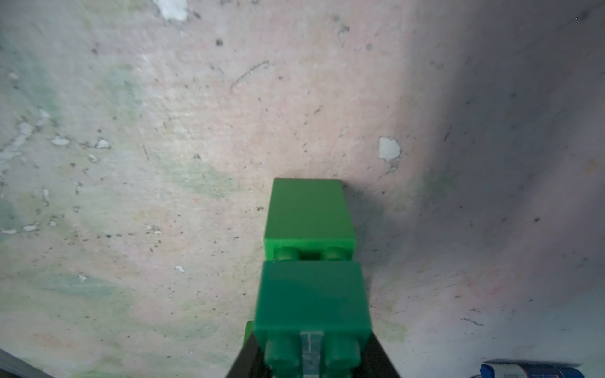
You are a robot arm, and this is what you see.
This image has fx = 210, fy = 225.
Operator: closest to cam between the spot at (x=229, y=363) and the spot at (x=284, y=99)?
Robot: spot at (x=284, y=99)
Operator: Determine the additional camera distance of the spot at (x=243, y=328) over the spot at (x=109, y=14). Use centimeters. A rough figure will do. Digits only.
Robot: 11
Operator: When you look at this picture and think about how far things are from the camera, which would you say is nearer, the spot at (x=383, y=231) or the spot at (x=95, y=138)?
Robot: spot at (x=95, y=138)
Operator: Give me the depth of the spot at (x=207, y=52). Use centimeters. A rough figure will do. Digits only.
Robot: 7
